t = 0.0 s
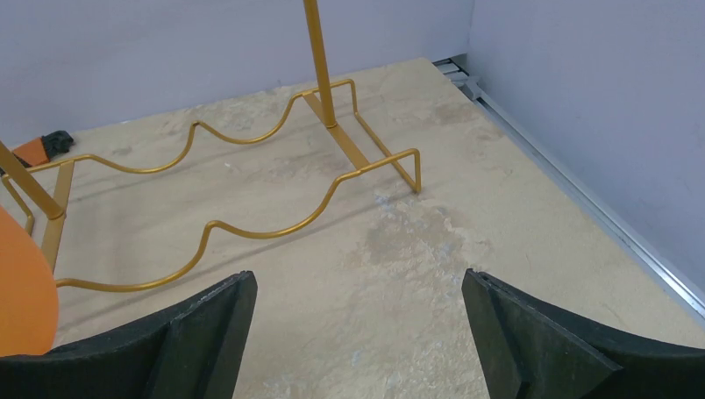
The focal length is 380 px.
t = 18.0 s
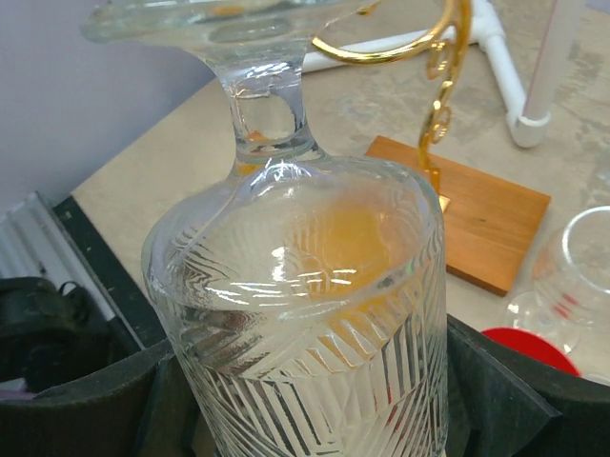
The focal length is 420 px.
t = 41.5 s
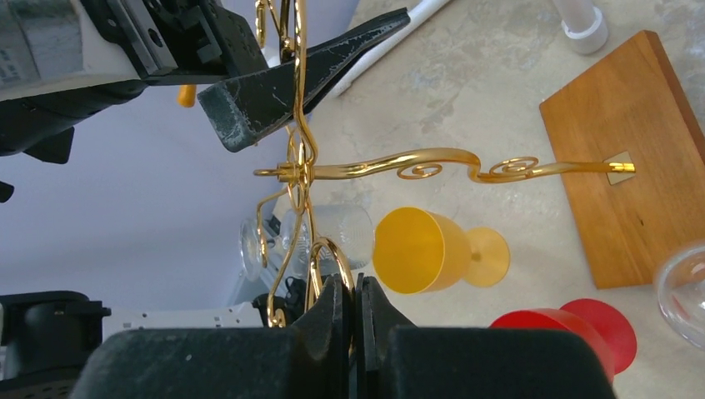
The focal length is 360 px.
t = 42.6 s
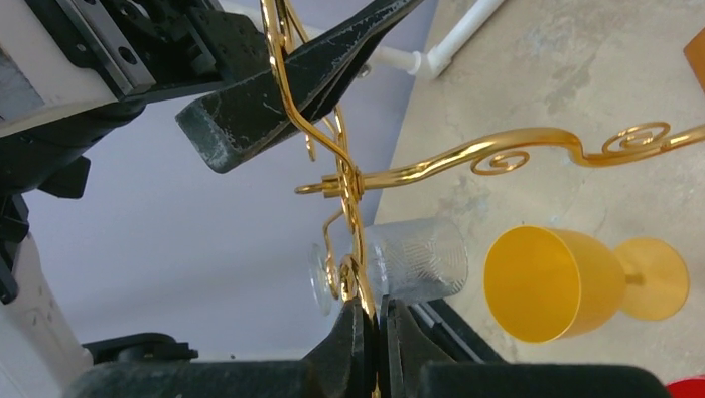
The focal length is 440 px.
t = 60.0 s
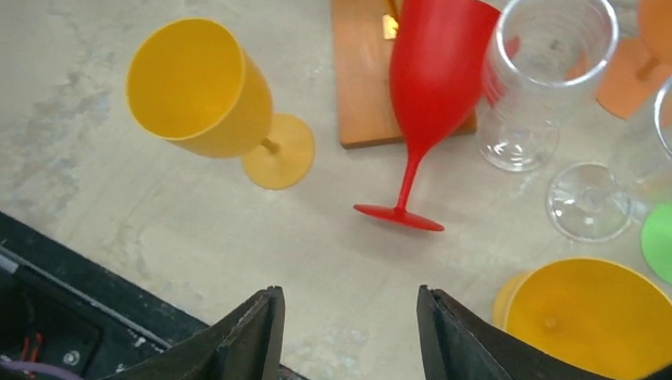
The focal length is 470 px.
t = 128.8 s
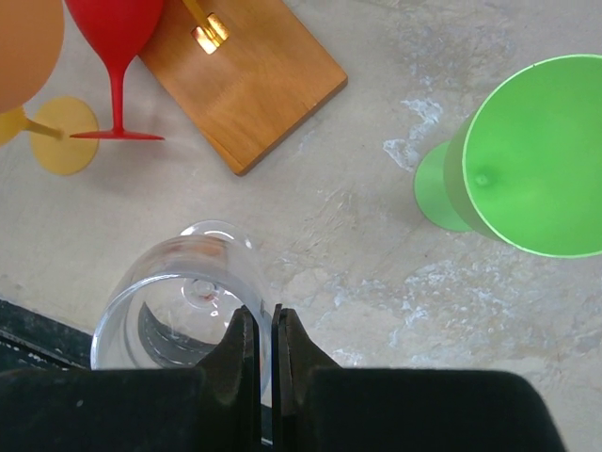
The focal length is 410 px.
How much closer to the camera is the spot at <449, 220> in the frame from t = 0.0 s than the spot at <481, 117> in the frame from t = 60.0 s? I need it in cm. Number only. 9.4
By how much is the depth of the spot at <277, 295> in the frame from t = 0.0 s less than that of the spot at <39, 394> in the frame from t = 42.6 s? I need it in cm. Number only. 4.8
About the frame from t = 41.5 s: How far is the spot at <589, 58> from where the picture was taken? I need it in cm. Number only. 39.5
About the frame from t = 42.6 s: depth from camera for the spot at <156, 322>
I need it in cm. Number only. 74.5
